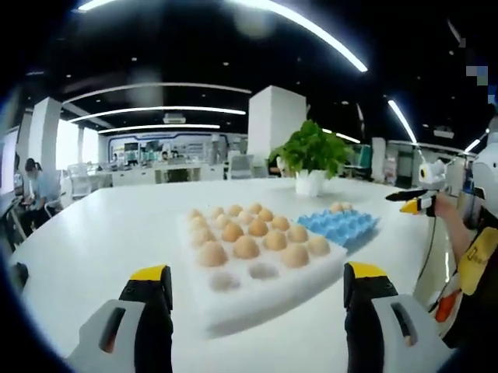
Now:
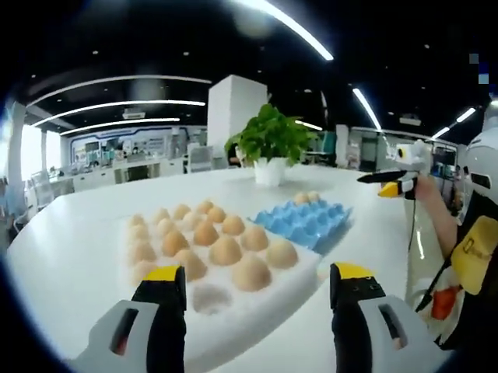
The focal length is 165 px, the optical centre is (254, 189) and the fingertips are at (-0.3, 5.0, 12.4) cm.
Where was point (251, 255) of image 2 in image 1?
[295, 245]
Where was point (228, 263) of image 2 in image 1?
[277, 248]
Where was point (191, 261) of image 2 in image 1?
[247, 246]
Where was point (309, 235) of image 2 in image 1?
[340, 237]
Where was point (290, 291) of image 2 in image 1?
[323, 272]
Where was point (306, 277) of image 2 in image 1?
[335, 264]
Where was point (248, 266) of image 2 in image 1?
[294, 251]
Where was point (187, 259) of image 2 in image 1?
[245, 245]
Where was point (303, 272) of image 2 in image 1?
[333, 260]
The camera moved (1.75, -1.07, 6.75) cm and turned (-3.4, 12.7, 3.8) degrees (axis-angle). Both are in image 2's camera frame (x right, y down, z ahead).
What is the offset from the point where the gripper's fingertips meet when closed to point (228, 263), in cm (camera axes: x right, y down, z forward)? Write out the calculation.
Same point in image 1: (277, 248)
Lens distortion: small
Without the rotation = (277, 248) rotated by (3.4, -12.7, -3.8) degrees = (244, 236)
Shift in y = 236 - 263 = -27 px
Pixels from centre = 236 - 189 = 47 px
Depth = (focal length · move down - pixels from centre · move ahead) / shift = (165 · (-1.07) - 47 · 6.75) / (-27) = (-176.55 - 317.25) / (-27) = -493.8 / (-27) = 18.3 cm
Right of the camera ≈ -3.2 cm
Down from the camera ≈ 8.9 cm
Offset = (right, down, depth) - fingertips = (-3.2, 8.9, 18.3) - (-0.3, 5.0, 12.4) = (-2.9, 3.9, 5.9) cm
Between the fingers? no
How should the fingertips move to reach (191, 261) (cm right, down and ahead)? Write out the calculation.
Same point in image 1: (247, 246)
Lens distortion: too large to triangulate
Estimated depth ≈ 16.0 cm
Right of the camera ≈ -7.0 cm
Down from the camera ≈ 8.0 cm
Offset = (right, down, depth) - fingertips = (-7.0, 8.0, 16.0) - (-0.3, 5.0, 12.4) = (-6.7, 3.0, 3.6) cm
Between the fingers? no
